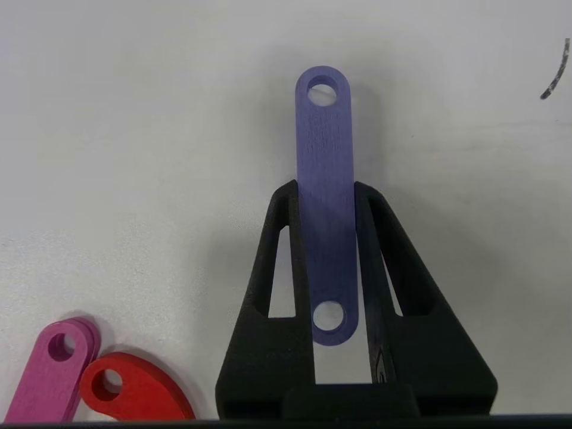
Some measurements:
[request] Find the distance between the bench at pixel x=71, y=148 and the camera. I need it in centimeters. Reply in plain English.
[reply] The depth of the bench at pixel x=71, y=148 is 14.7 centimeters.
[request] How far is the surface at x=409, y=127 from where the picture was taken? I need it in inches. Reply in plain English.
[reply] Seen from the camera, the surface at x=409, y=127 lies at a depth of 5.6 inches.
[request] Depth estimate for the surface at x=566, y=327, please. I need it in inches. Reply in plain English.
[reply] The surface at x=566, y=327 lies at roughly 5.3 inches from the camera.
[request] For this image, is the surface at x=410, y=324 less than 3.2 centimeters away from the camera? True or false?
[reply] False.
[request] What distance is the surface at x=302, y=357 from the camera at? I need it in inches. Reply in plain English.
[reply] The surface at x=302, y=357 sits 2.8 inches from the camera.
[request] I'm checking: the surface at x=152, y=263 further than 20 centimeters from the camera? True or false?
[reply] False.
